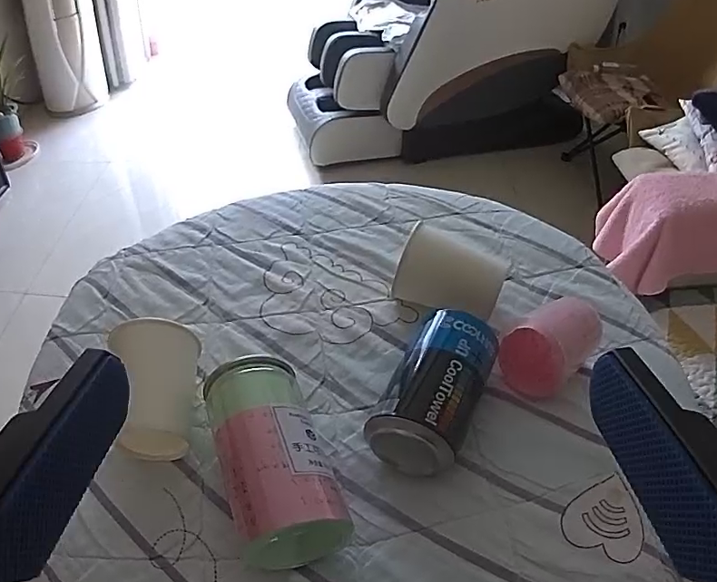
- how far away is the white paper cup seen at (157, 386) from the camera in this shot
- 0.367 meters
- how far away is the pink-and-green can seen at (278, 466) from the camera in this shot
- 0.316 meters
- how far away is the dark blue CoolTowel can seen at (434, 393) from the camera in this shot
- 0.358 meters
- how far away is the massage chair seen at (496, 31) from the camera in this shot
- 1.692 meters
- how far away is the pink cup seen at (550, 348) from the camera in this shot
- 0.392 meters
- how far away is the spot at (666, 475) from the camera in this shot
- 0.083 meters
